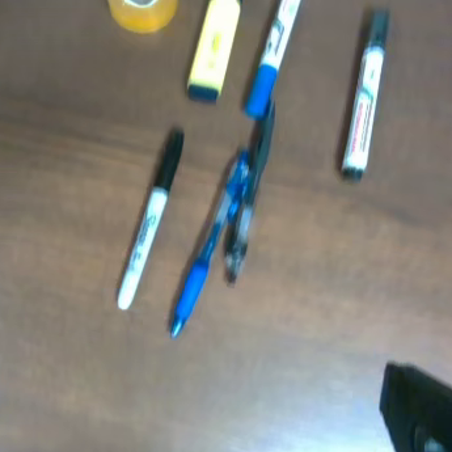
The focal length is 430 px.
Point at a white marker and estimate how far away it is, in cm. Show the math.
Position in the image: (156, 202)
Edges: (121, 309), (180, 130)
Apparent size = sqrt((180 - 121)**2 + (309 - 130)**2) = 188 px
Actual size ~ 14.0 cm
Distance from the camera = focal length * actual size / apparent size = 430 * 14.0 / 188 = 32.0 cm
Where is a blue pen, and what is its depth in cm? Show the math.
Position in the image: (229, 203)
Edges: (174, 336), (248, 156)
Apparent size = sqrt((248 - 174)**2 + (336 - 156)**2) = 195 px
Actual size ~ 14.2 cm
Distance from the camera = focal length * actual size / apparent size = 430 * 14.2 / 195 = 31.3 cm
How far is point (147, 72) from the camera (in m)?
0.339
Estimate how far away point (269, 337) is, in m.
0.299
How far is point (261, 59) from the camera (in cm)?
32.6
